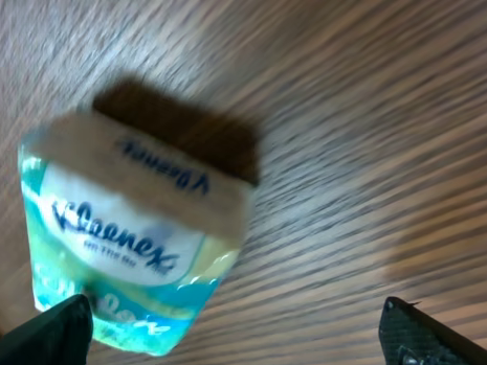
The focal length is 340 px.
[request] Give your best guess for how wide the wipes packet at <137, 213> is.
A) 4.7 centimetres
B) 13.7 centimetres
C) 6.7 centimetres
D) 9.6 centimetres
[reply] A
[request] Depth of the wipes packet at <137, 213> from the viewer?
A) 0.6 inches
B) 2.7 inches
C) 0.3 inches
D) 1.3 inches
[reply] B
